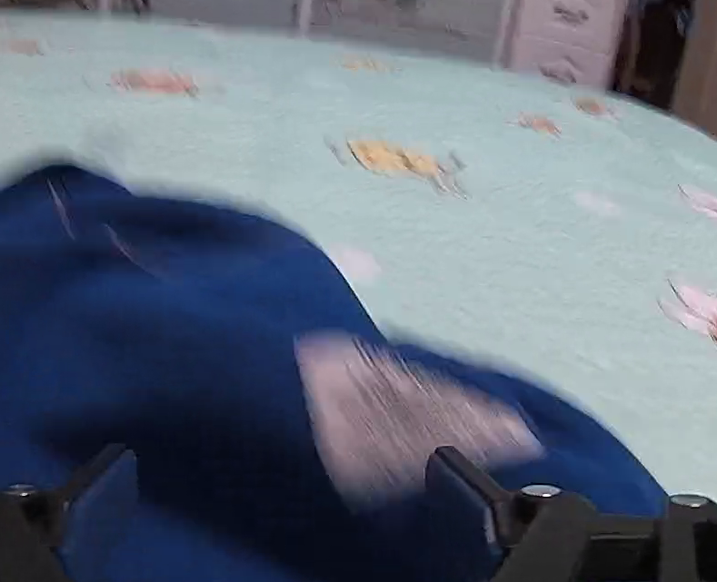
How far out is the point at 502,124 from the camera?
897 mm

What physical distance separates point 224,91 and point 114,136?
0.252 m

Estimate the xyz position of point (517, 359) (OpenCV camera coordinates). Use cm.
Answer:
(8.5, 3.6, 35.6)

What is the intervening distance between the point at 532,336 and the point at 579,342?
0.099ft

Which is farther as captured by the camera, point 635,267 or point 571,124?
point 571,124

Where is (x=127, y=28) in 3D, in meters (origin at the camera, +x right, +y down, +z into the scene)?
(-0.421, -0.494, 1.150)

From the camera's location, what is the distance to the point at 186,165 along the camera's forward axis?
1.741ft

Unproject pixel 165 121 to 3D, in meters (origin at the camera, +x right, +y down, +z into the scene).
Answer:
(-0.189, -0.170, 0.642)

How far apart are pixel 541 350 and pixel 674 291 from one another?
0.193 metres

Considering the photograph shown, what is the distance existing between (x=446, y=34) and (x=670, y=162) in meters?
1.437

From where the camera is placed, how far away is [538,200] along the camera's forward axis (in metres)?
0.623

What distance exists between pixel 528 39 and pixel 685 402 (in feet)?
6.957

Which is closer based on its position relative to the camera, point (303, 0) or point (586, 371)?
point (586, 371)

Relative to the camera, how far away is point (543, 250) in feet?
1.673

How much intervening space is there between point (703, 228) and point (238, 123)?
0.513m

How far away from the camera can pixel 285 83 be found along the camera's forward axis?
89.5cm

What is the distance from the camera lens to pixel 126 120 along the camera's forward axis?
62.8 centimetres

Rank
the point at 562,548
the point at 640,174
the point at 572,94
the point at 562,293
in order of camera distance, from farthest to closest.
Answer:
the point at 572,94 → the point at 640,174 → the point at 562,293 → the point at 562,548

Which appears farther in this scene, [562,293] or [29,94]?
[29,94]

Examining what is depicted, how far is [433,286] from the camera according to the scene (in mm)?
417

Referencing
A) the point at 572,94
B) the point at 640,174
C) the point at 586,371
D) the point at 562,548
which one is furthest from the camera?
the point at 572,94

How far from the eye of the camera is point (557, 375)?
347 millimetres

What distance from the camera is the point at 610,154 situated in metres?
0.880
